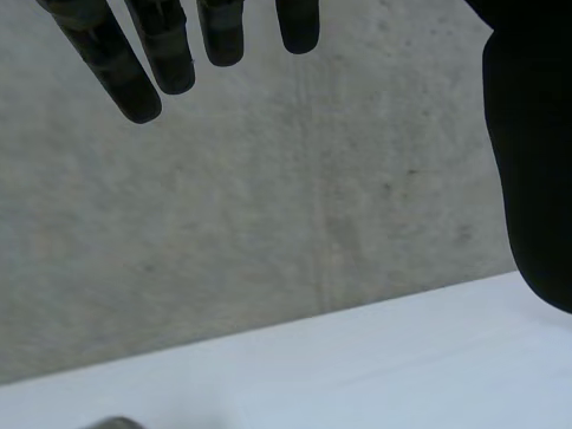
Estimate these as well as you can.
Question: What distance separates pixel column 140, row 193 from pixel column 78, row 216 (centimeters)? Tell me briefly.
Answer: Roughly 6.9 centimeters in a straight line.

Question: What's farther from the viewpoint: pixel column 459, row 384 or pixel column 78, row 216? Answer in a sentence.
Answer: Pixel column 78, row 216 is further.

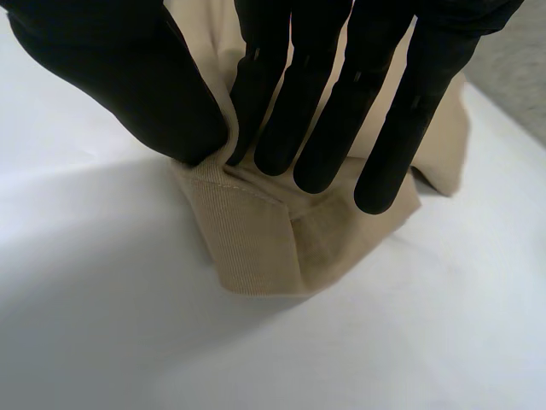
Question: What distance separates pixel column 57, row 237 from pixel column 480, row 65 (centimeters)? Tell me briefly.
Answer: Roughly 64.0 centimeters in a straight line.

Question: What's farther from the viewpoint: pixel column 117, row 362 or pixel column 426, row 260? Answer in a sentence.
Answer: Pixel column 426, row 260 is further.

